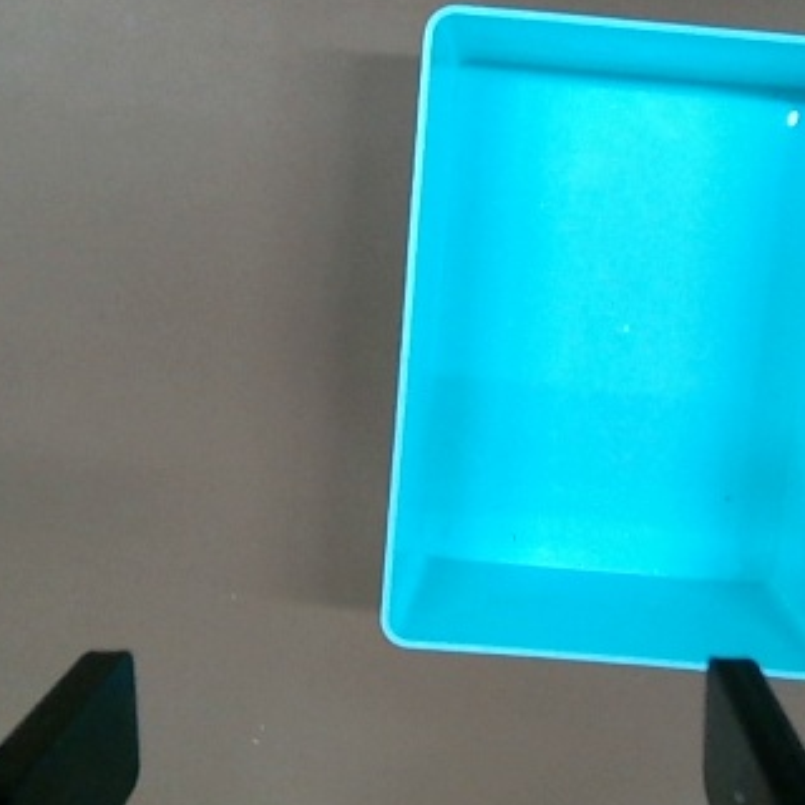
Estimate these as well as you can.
Under 30cm from my fingertips to the turquoise bin at (640,348)? Answer in JSON. Answer: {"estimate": false}
